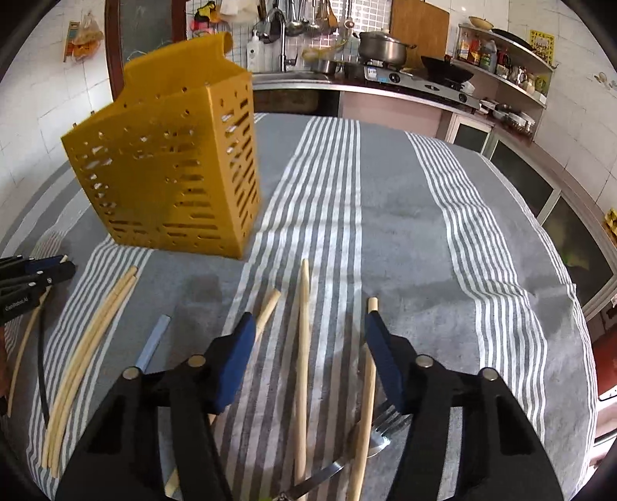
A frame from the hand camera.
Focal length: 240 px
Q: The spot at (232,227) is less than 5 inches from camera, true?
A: No
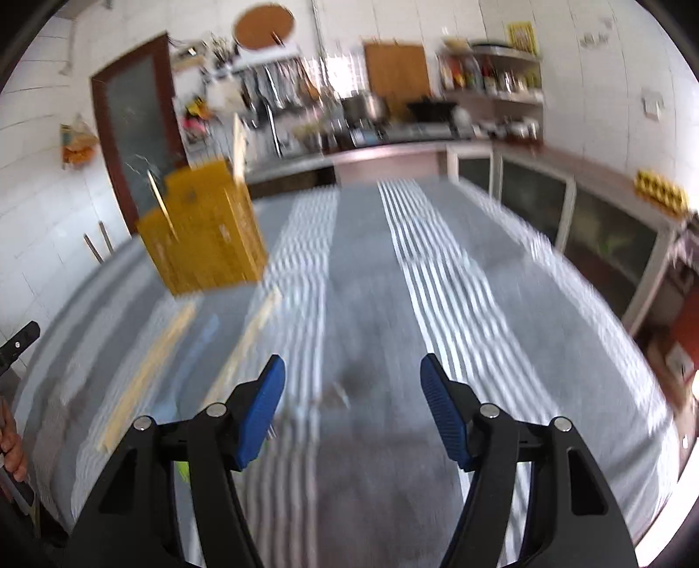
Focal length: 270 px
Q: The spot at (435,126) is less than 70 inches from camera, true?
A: Yes
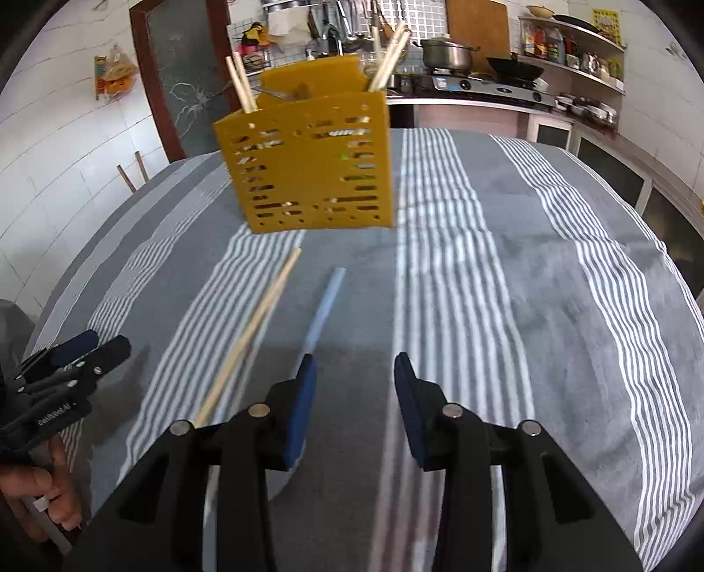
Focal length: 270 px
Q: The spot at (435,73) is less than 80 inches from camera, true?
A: Yes
